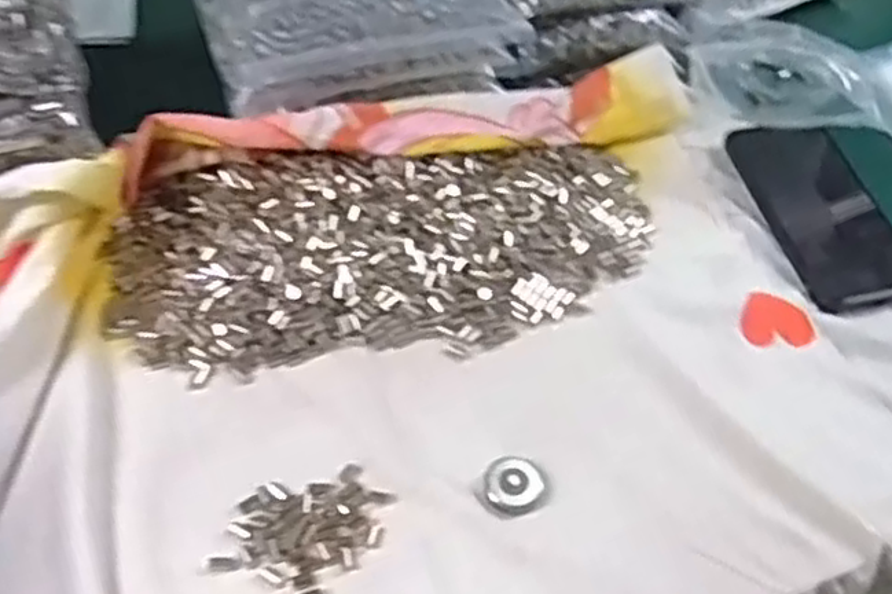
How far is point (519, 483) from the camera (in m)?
0.475
